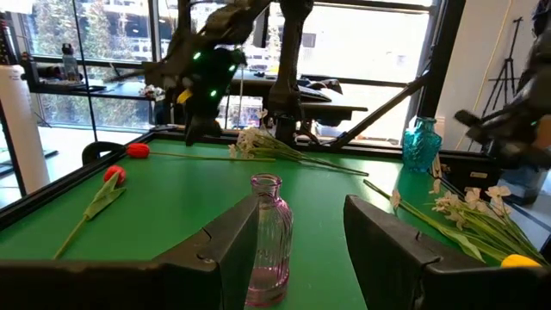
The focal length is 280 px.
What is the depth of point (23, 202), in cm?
39.5
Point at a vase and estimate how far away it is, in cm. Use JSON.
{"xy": [422, 139], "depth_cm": 67.5}
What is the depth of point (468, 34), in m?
3.008
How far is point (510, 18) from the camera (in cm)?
298.1
